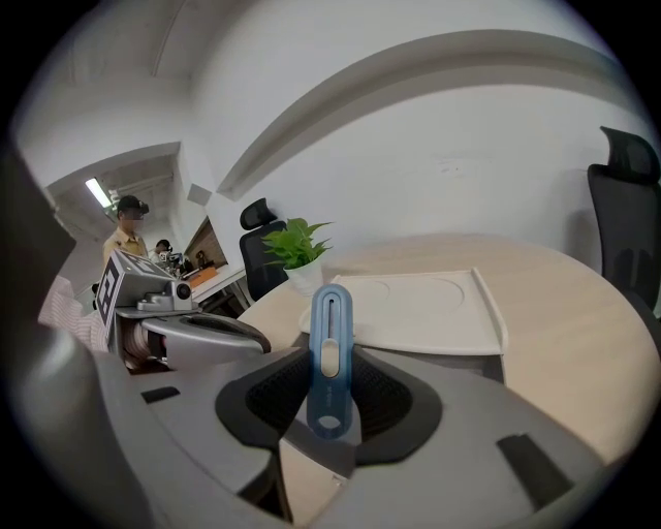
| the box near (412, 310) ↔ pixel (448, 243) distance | 46.5 cm |
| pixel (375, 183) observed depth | 64.2 cm |
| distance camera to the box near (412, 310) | 18.2 cm |
